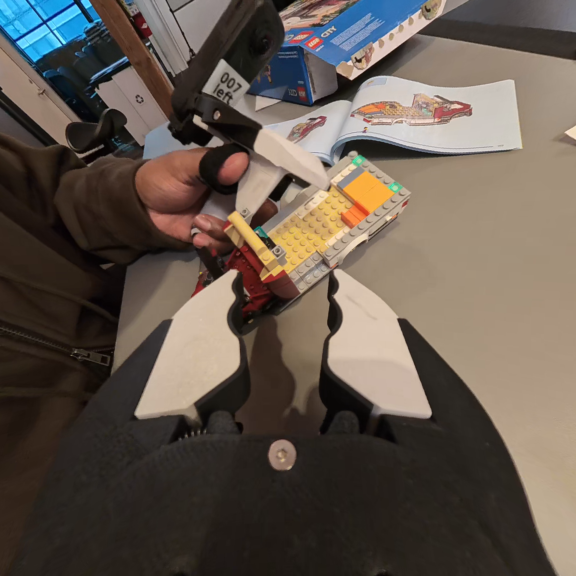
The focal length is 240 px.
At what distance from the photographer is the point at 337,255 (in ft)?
0.587

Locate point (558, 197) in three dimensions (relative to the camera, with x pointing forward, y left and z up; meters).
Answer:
(0.183, -0.205, 0.068)

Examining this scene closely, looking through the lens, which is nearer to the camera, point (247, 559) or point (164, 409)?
point (247, 559)

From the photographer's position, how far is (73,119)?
301.9 centimetres

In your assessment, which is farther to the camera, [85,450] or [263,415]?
[263,415]

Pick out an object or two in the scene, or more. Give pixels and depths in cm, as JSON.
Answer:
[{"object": "blue toy box", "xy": [327, 46], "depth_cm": 32.8}, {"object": "open instruction booklet", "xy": [436, 115], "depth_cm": 26.8}]

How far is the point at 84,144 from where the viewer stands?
434 millimetres

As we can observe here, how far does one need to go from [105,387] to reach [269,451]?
50 mm

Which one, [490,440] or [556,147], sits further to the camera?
[556,147]

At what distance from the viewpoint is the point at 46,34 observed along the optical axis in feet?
10.725

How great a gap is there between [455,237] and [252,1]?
0.762ft

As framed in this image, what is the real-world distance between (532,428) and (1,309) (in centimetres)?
35.3

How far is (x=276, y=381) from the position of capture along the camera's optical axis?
0.180 metres

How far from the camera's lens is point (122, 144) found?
3521 millimetres

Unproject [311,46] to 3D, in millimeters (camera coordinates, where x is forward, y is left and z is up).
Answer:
(334, -33, 334)

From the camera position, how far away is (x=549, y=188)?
19.0 cm

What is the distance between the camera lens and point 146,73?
2157 mm
